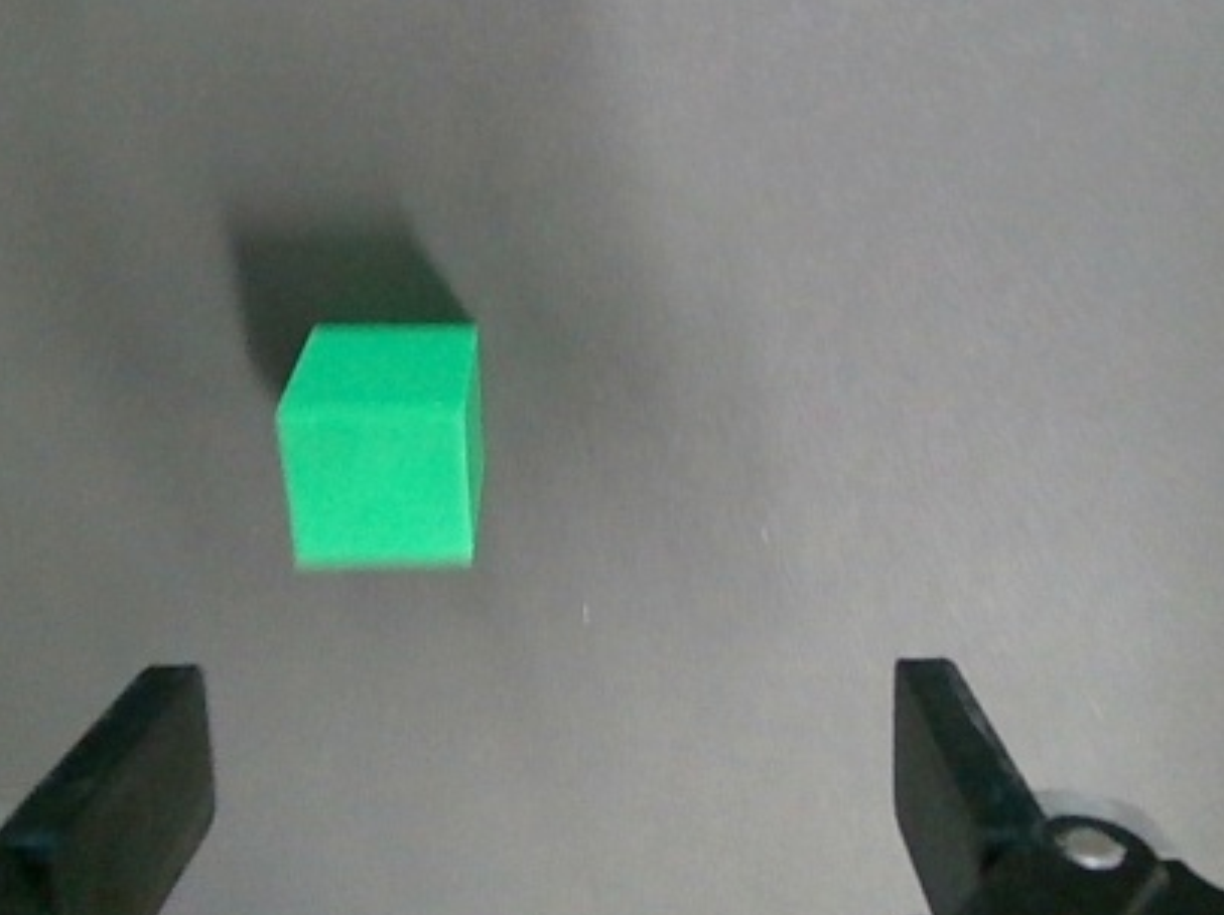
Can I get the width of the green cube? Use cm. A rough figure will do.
~4 cm.
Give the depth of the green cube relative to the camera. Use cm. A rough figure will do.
~22 cm.
